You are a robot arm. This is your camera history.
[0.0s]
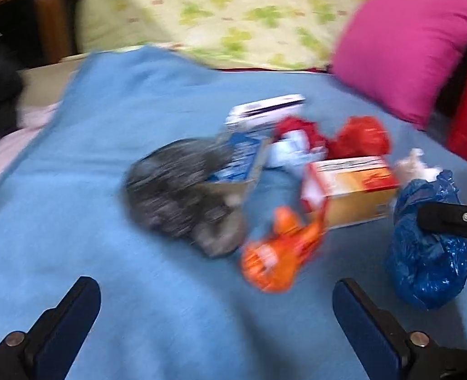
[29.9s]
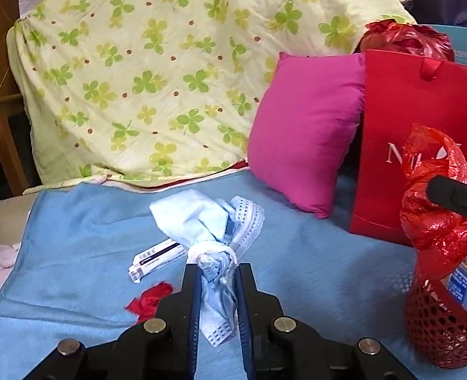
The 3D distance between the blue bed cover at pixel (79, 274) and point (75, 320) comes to 132 mm.
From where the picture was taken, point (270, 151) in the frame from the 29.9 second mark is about 659 mm away.
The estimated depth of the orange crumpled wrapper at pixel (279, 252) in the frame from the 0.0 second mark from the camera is 205 mm.
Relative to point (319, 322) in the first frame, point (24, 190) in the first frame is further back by 115 mm.
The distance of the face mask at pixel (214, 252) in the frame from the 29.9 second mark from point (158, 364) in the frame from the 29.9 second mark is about 63 mm.
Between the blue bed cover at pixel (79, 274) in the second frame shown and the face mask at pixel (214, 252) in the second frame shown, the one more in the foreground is the face mask.
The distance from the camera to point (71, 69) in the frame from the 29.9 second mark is 890 mm.
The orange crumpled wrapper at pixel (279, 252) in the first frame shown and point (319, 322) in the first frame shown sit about 63 mm from each other.
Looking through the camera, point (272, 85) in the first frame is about 595 mm away.
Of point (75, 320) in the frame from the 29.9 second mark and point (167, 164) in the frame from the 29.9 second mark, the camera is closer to point (75, 320) in the frame from the 29.9 second mark.
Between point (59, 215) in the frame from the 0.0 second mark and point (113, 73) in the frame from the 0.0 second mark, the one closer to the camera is point (59, 215) in the frame from the 0.0 second mark.
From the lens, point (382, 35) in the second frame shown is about 463 mm away.
